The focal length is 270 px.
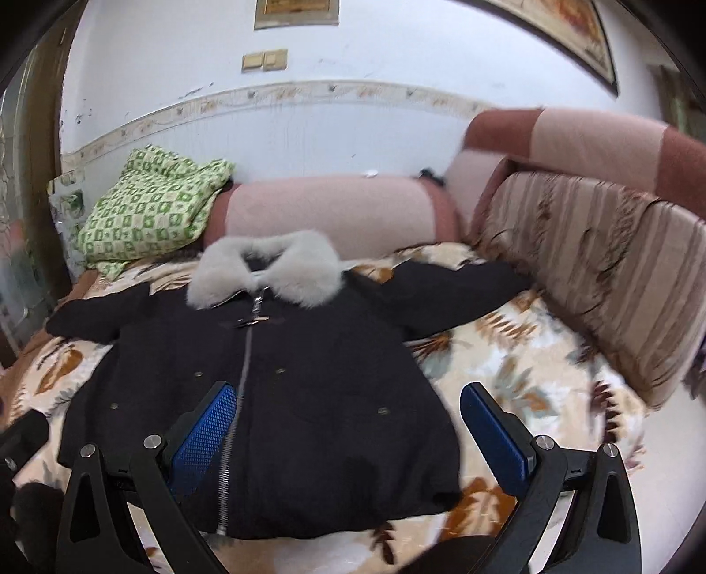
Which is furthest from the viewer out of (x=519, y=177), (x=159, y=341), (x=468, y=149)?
(x=468, y=149)

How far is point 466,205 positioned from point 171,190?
3.046 feet

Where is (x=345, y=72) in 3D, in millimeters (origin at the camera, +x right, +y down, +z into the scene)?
(-9, -860, 737)

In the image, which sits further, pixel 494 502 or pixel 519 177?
pixel 519 177

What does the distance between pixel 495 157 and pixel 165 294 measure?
3.444ft

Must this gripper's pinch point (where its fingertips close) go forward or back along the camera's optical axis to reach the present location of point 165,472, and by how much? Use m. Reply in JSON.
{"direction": "back", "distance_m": 0.074}

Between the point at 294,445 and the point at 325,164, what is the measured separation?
37.36 inches

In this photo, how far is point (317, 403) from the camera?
28.8 centimetres

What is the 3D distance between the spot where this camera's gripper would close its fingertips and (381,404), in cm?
17.1

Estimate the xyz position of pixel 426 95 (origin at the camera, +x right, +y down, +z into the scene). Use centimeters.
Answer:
(30.8, -82.6, 80.6)

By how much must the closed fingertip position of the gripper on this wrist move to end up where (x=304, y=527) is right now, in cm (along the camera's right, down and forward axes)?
(-3.9, 15.5, 4.3)

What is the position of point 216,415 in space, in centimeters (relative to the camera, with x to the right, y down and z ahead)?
(-5.2, 4.4, 9.1)

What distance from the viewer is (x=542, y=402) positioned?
11.72 inches

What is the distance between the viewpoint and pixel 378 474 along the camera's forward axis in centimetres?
20.2

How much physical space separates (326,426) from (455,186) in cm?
94.1

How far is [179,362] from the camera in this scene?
349mm

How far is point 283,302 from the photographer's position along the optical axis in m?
0.524

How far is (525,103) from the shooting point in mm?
818

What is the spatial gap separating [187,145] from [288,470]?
1.102 meters

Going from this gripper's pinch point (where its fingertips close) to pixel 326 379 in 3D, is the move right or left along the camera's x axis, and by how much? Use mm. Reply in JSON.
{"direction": "left", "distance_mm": 29}

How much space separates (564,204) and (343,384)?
2.097ft

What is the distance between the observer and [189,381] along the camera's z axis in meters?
0.320

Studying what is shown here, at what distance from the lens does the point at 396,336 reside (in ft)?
1.353

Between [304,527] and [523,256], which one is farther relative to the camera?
[523,256]

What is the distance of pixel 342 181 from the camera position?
815 mm

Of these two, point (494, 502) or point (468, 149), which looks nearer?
point (494, 502)

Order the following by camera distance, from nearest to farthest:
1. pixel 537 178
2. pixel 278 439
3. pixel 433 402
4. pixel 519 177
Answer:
pixel 278 439 < pixel 433 402 < pixel 537 178 < pixel 519 177
